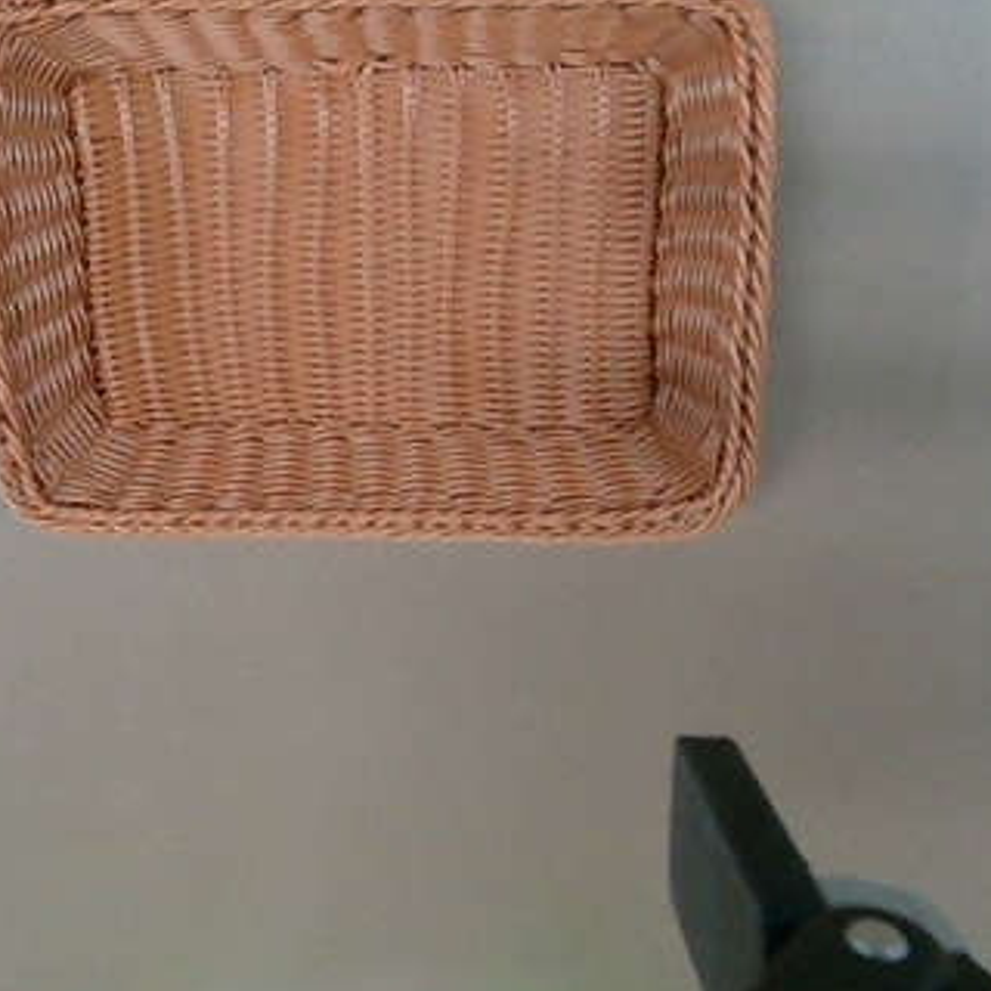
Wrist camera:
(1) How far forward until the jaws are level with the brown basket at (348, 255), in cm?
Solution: 42
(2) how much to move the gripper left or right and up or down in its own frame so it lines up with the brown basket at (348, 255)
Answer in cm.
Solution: left by 1, then up by 7
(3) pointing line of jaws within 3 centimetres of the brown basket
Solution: no
